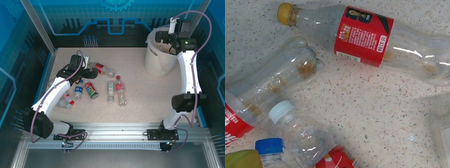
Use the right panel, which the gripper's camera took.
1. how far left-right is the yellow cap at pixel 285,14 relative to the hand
11.3 centimeters to the left
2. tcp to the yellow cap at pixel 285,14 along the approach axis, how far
23.2 centimeters
